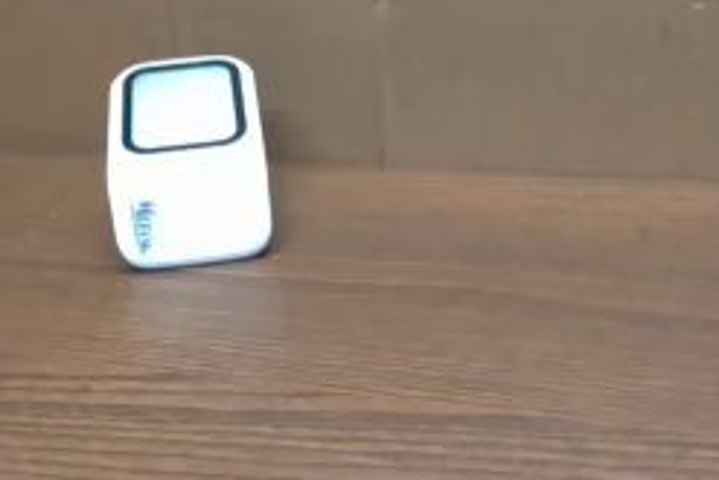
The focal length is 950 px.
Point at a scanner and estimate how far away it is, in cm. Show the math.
Location: (187, 161)
Edge pixels: (106, 173), (267, 150)
Apparent size = √((267 - 106)² + (173 - 150)²) = 163 px
Physical size ≈ 9.1 cm
Distance from the camera = focal length × physical size / apparent size = 950 × 9.1 / 163 = 53.0 cm
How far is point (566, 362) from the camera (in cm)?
43.5
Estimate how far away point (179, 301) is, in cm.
51.1
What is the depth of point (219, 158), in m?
0.529
